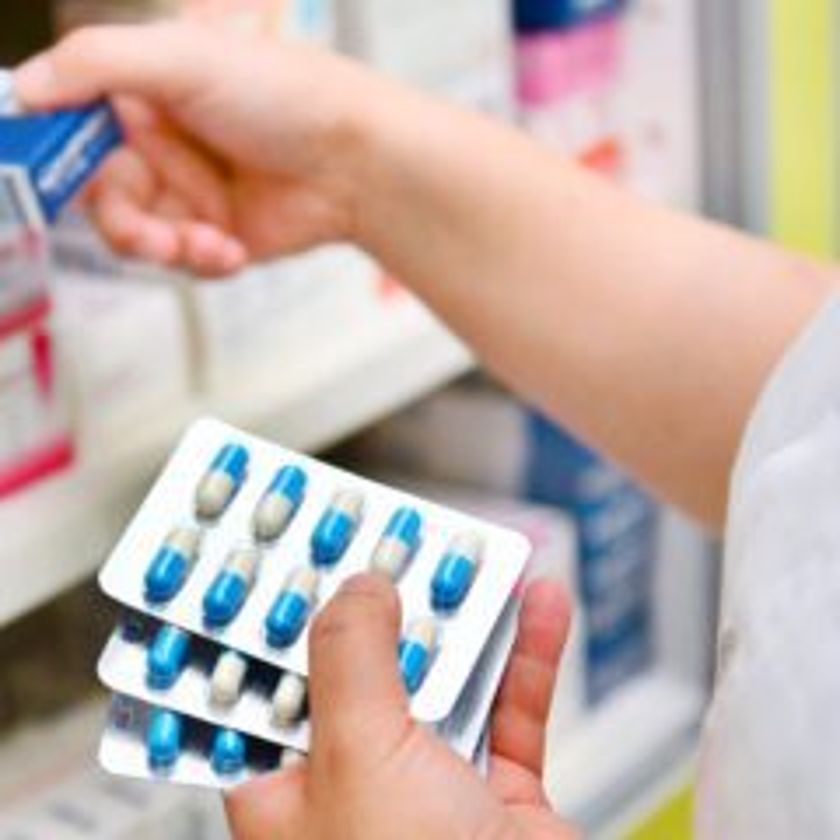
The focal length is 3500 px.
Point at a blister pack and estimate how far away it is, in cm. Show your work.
Location: (267, 593)
Opposite edges: (113, 635), (523, 572)
Apparent size = √((523 − 113)² + (635 − 572)²) = 415 px
Actual size ≈ 10.4 cm
Distance = focal length × actual size / apparent size = 3500 × 10.4 / 415 = 87.7 cm
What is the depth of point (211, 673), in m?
0.876
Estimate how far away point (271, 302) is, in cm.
118.3
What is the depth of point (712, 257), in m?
1.061
